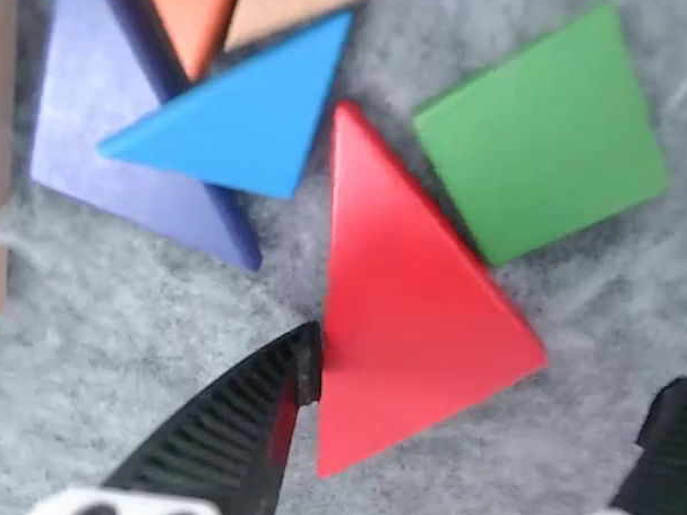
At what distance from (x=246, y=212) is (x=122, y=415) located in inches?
2.87

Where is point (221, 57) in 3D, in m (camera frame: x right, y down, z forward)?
(-0.023, -0.037, 0.096)

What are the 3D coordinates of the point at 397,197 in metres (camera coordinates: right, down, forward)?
(0.010, -0.011, 0.096)

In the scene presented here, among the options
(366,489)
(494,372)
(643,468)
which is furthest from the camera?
(366,489)

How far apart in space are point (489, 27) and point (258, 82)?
41mm

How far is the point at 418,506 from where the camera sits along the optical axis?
15.0cm

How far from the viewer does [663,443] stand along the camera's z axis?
0.083 metres

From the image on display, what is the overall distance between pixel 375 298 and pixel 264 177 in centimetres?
3.4

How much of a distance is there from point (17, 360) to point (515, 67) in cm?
13.7

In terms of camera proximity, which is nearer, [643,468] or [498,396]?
[643,468]

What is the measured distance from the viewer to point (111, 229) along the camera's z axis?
115 mm

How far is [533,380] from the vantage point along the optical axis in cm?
12.5

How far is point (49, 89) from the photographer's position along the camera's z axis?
9.3cm

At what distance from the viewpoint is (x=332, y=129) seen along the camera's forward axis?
0.331 feet

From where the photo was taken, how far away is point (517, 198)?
9.7 cm

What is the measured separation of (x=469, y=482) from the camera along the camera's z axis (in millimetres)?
144

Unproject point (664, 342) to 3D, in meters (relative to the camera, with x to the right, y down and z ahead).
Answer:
(0.075, 0.020, 0.117)

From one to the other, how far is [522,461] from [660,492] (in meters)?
0.066

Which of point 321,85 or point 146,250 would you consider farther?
point 146,250

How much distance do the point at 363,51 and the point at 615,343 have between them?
0.087 metres

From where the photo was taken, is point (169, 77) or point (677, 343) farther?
point (677, 343)

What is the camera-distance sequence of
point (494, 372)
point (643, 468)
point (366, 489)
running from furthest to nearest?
point (366, 489), point (494, 372), point (643, 468)

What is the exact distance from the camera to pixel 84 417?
0.469 ft
